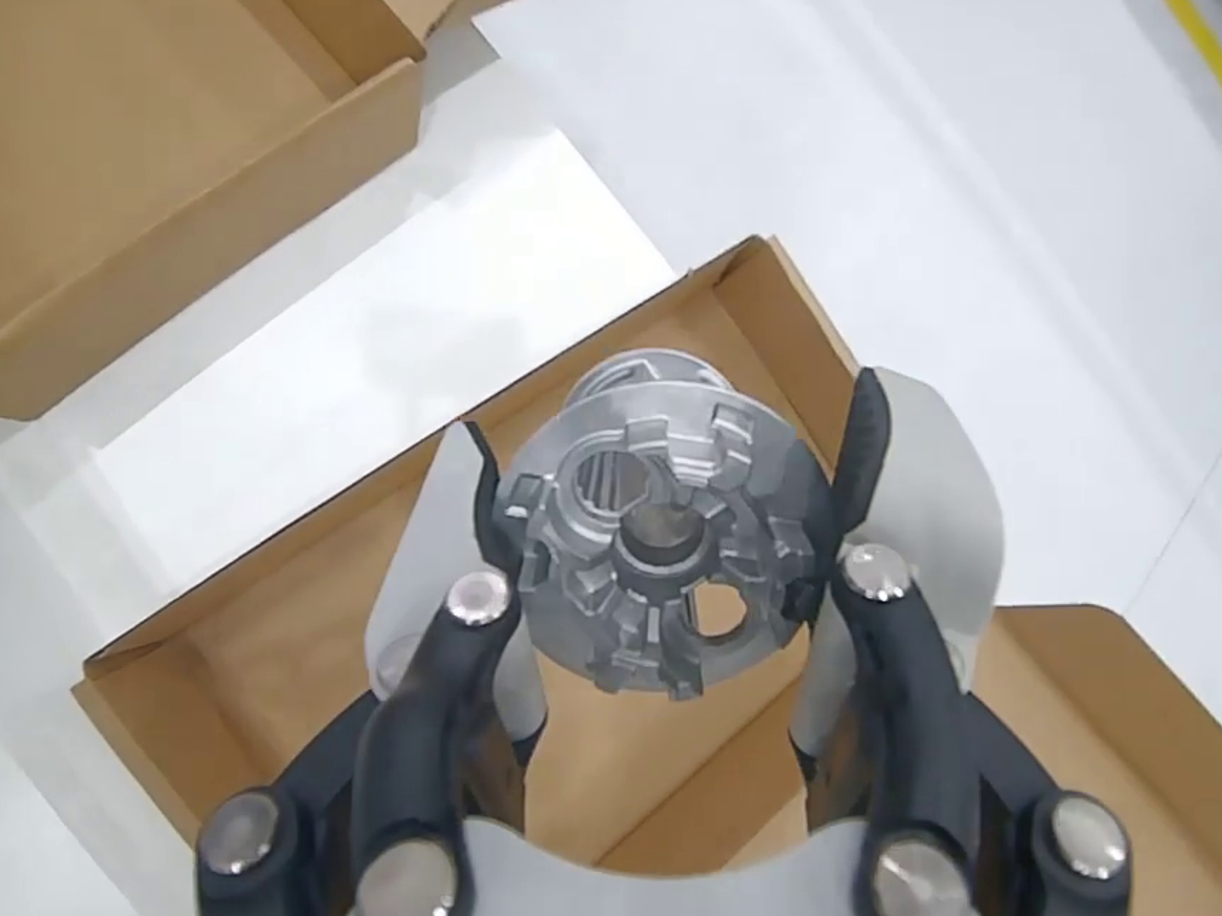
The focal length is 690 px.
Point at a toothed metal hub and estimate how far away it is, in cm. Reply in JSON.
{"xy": [668, 510], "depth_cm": 11.2}
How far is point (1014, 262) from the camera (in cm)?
114.6
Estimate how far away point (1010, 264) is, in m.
1.142
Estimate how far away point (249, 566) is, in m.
0.265
